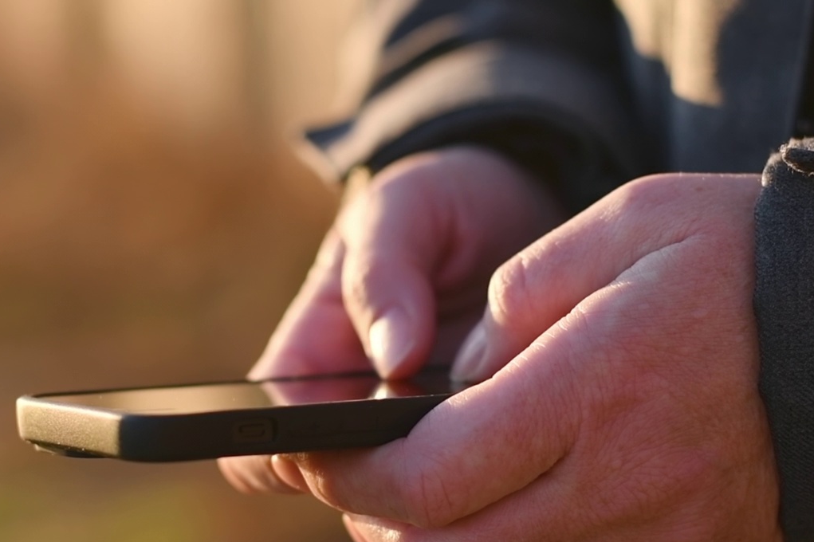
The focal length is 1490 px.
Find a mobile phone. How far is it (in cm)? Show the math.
Position in the image: (225, 418)
Opposite edges: (20, 430), (448, 396)
Size in pixels = sqrt((448 - 20)^2 + (430 - 396)^2) = 429 px
True size: about 12.5 cm
Distance from the camera = focal length * true size / size in pixels = 1490 * 12.5 / 429 = 43.4 cm
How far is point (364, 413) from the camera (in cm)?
44.0
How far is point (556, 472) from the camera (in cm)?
44.7
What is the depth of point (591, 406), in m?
0.441
